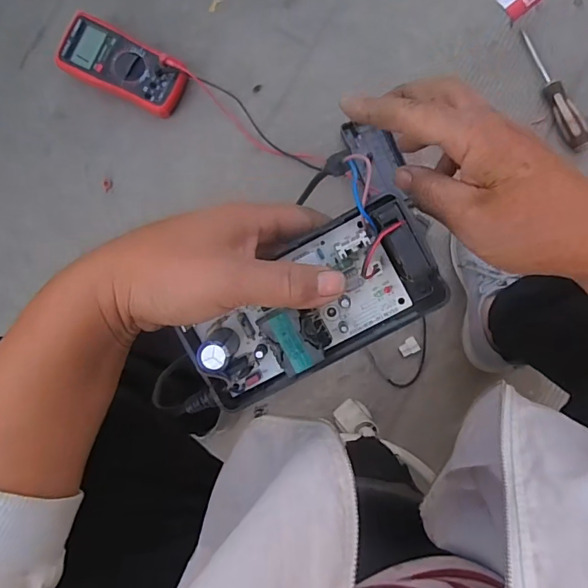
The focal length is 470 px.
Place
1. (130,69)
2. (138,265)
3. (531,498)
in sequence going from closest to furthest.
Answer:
(138,265)
(531,498)
(130,69)

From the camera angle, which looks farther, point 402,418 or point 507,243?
point 402,418

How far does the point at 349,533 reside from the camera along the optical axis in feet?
0.78

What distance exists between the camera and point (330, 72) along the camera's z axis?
734 millimetres

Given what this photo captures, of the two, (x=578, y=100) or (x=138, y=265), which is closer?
(x=138, y=265)

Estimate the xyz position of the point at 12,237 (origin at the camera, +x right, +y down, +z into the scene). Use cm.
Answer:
(-44.7, -9.1, 74.1)

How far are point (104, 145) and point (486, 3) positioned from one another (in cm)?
65.6

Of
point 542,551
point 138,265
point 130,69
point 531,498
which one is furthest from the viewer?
point 130,69

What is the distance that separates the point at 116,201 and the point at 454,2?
2.076ft

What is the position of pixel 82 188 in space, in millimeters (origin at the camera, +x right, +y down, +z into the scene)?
(-341, -170, 747)

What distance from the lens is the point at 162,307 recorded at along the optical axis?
0.22 metres

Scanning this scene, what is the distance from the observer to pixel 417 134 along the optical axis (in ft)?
0.80

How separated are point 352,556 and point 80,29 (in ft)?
2.58

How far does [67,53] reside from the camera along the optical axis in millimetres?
699

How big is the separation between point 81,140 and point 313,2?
0.44 metres

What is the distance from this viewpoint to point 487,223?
230 mm

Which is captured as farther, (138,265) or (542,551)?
(542,551)

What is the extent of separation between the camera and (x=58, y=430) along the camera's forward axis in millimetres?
226

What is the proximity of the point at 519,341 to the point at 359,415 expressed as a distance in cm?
24.1

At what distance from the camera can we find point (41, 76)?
2.482ft

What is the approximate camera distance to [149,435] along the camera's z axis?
43.6 centimetres

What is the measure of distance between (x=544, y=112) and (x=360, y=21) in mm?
323

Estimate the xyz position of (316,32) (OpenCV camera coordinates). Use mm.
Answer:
(35, -422, 736)
